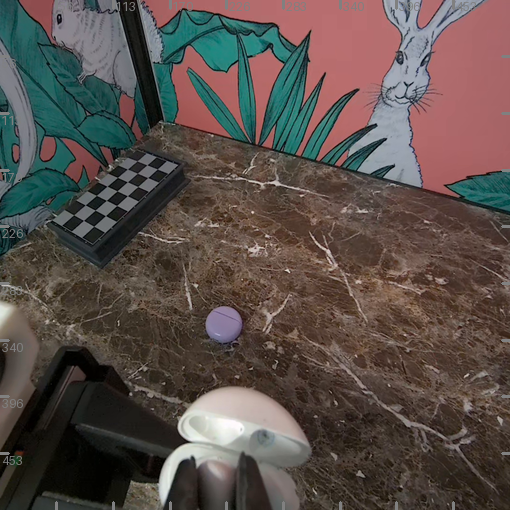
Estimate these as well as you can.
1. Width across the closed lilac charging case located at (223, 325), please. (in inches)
1.9
